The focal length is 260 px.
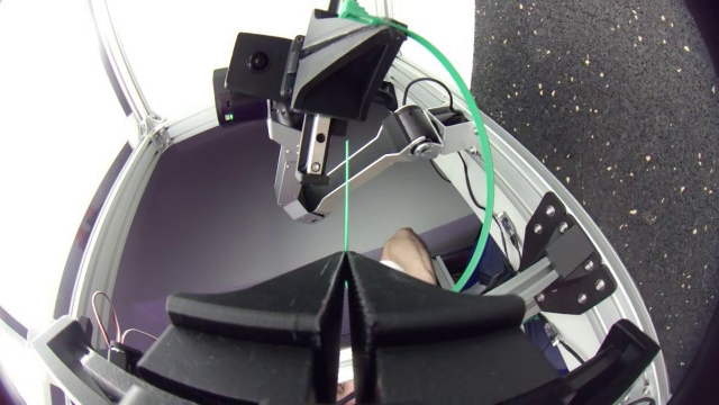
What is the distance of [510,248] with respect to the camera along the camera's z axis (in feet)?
1.30

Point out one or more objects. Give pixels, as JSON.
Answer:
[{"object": "tie", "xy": [347, 185]}]

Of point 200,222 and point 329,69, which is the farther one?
point 200,222

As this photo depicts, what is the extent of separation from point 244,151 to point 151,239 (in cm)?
102.9

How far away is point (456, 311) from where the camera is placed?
0.04m

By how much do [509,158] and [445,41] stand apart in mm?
269

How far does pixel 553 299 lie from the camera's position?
0.25 meters

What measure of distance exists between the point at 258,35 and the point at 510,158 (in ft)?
1.14

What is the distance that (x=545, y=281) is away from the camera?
0.20 metres

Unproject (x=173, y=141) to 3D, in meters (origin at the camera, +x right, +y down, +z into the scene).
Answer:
(-0.532, -0.147, 0.632)

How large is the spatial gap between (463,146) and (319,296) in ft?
1.37

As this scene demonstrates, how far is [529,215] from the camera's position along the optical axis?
0.30 metres

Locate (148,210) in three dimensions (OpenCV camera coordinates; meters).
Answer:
(-1.618, 0.171, 1.595)

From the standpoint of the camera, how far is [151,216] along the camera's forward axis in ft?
5.14

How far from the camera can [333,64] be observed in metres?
0.11

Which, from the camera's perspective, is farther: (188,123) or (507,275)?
(188,123)

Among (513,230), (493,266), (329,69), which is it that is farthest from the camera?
(493,266)

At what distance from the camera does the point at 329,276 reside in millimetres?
71
